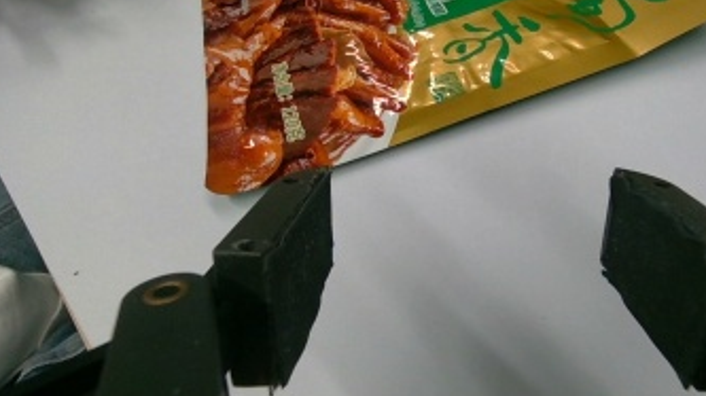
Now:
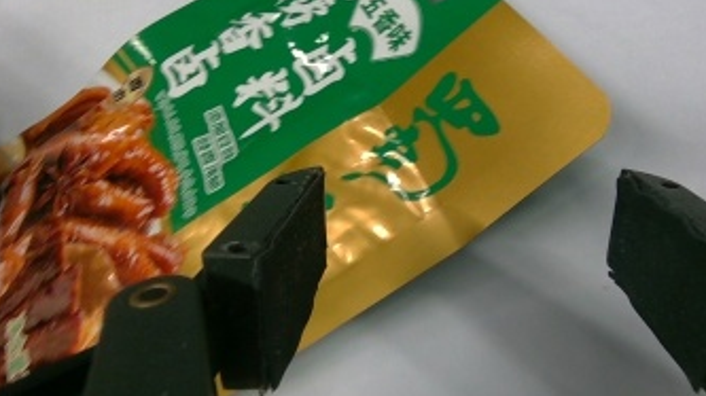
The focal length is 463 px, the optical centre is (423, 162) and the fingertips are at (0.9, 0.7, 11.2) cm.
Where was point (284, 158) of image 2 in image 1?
[494, 3]
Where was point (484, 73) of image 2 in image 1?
out of view
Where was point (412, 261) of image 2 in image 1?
[602, 60]
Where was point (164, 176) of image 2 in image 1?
[398, 0]
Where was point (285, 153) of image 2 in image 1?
[494, 1]
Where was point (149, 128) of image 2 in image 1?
out of view
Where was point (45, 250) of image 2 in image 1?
[301, 27]
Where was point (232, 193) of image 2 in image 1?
[455, 17]
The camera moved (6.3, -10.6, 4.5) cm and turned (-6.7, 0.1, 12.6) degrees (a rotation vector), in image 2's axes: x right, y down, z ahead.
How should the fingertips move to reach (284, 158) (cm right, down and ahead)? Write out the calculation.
Match in image 1: (494, 3)
Lens distortion: small
With the camera's turn undone = (494, 3) rotated by (6.7, -0.1, -12.6) degrees = (452, -72)
Shift in y = -72 - 158 = -230 px
Pixels from centre = -72 - 162 = -234 px
Depth = (focal length * move down - pixels from centre * move ahead) / shift = (463 * (-10.6) - (-234) * 4.5) / (-230) = (-4907.8 - (-1053)) / (-230) = -3854.8 / (-230) = 16.8 cm
Right of the camera = (x - centre x) * depth / focal length = (284 - 423) * 16.8 / 463 = -5.0 cm
Down from the camera = (y - centre y) * depth / focal length = (158 - 162) * 16.8 / 463 = -0.1 cm
Offset = (right, down, depth) - fingertips = (-5.0, -0.1, 16.8) - (0.9, 0.7, 11.2) = (-5.9, -0.8, 5.6) cm
Between the fingers? no
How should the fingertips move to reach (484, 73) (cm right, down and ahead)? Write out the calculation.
Match in image 1: out of view, so can't triangulate
Estimated depth ≈ 15.7 cm
Right of the camera = (x - centre x) * depth / focal length = (484 - 423) * 15.7 / 463 = 2.1 cm
Down from the camera = (y - centre y) * depth / focal length = (73 - 162) * 15.7 / 463 = -3.0 cm
Offset = (right, down, depth) - fingertips = (2.1, -3.0, 15.7) - (0.9, 0.7, 11.2) = (1.2, -3.7, 4.5) cm
Between the fingers? no
